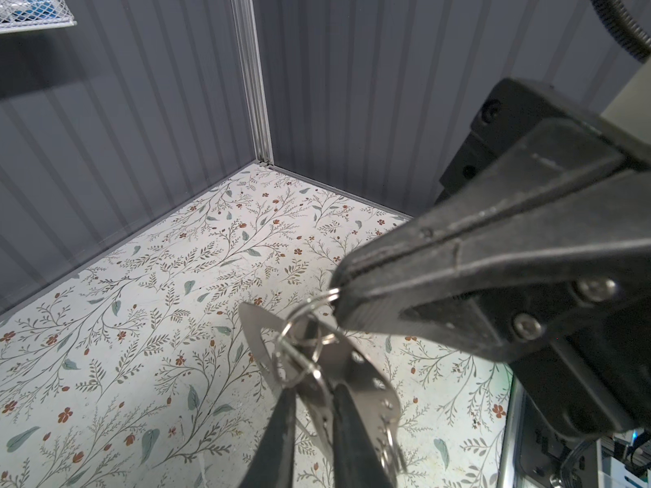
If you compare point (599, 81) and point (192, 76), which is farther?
point (192, 76)

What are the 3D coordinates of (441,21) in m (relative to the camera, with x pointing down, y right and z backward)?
(-0.343, 0.190, -0.462)

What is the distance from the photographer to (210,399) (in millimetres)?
355

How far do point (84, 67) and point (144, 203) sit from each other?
9.98 inches

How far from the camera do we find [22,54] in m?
0.379

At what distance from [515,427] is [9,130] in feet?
2.631

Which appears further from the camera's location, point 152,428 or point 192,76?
point 192,76

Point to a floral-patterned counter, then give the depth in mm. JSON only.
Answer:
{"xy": [91, 359], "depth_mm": 388}

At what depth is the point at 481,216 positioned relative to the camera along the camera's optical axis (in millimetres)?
65

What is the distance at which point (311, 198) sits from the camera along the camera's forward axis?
2.220 ft

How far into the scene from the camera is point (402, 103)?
56.5cm

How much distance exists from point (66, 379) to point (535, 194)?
0.546m

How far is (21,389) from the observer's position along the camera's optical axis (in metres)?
0.357

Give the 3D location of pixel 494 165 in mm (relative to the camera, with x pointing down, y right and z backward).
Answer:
(-19, 44, -75)

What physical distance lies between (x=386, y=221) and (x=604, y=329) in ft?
1.753

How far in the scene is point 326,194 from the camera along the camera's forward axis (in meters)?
0.688

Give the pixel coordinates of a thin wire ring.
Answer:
[330,294]

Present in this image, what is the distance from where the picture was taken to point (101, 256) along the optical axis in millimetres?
541

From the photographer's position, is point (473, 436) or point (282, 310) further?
point (282, 310)

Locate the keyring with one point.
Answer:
(300, 356)
